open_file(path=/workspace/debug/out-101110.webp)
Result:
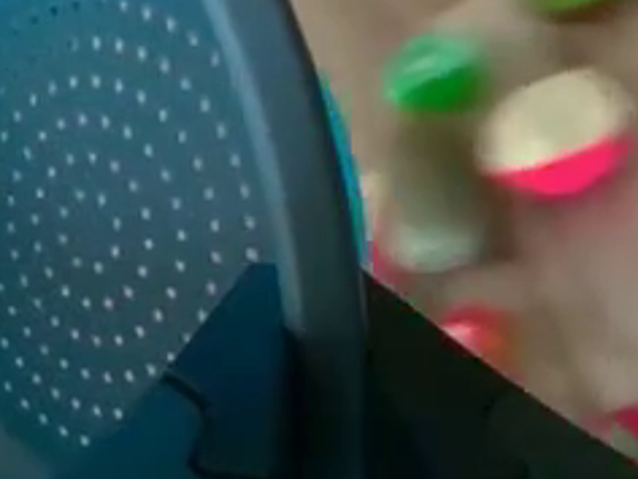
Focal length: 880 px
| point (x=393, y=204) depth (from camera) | 0.400 m. |
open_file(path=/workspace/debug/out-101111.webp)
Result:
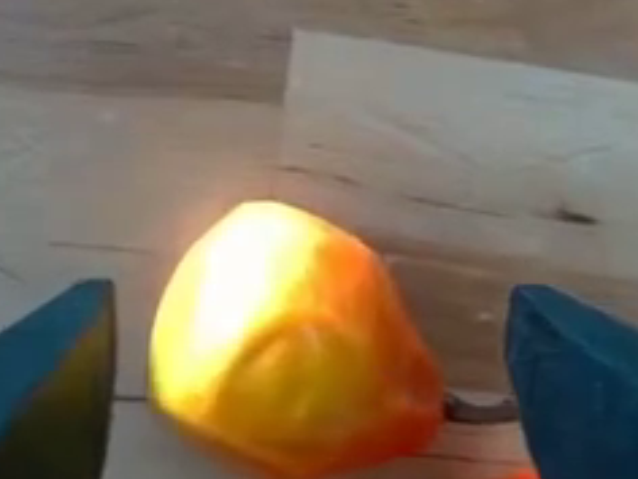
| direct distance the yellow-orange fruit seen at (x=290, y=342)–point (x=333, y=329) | 0.005 m. |
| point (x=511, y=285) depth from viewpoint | 0.119 m. |
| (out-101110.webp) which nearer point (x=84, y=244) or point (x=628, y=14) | Point (x=84, y=244). |
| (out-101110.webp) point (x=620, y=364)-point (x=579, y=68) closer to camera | Point (x=620, y=364). |
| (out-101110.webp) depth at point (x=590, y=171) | 0.375 m. |
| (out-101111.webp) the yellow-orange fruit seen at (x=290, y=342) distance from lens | 0.086 m. |
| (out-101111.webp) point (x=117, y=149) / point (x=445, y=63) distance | 0.043 m. |
